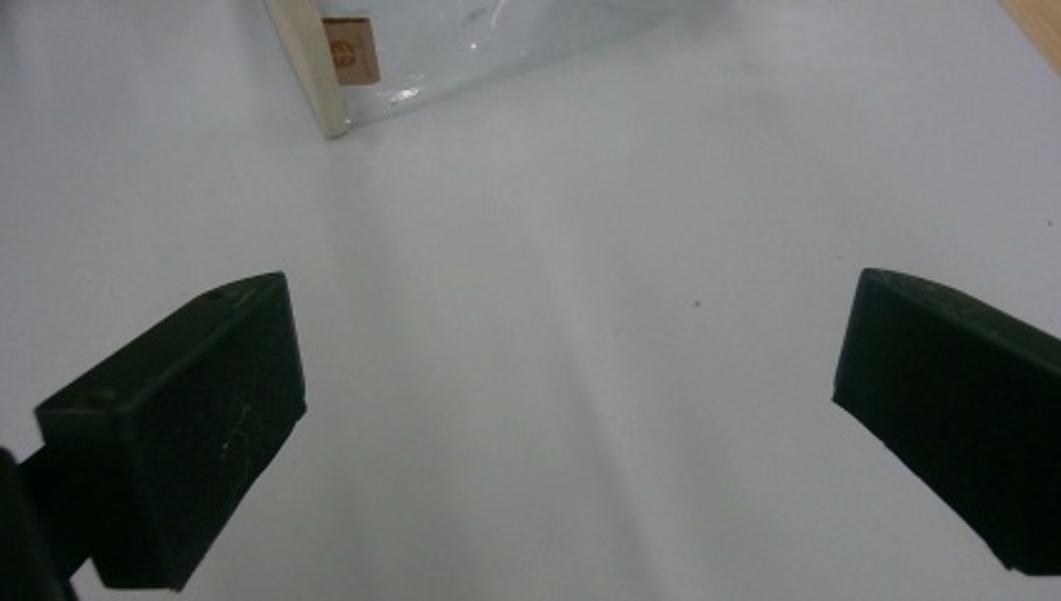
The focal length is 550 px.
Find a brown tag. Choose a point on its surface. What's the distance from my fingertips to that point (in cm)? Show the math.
Where the fingertips would meet: at (572, 332), depth ≈ 11.2 cm
Brown tag: at (351, 41), depth ≈ 21.1 cm
Forward = object depth − fingertip depth = 21.1 − 11.2 = 9.9 cm
Right of the fingertips ≈ -7.8 cm
Down from the fingertips ≈ -10.7 cm
Straight-line distance = √(forward² + right² + down²) = √(9.9² + (-7.8)² + (-10.7)²) = 16.5 cm
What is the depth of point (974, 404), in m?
0.068
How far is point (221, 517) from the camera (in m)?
0.069
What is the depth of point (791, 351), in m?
0.224
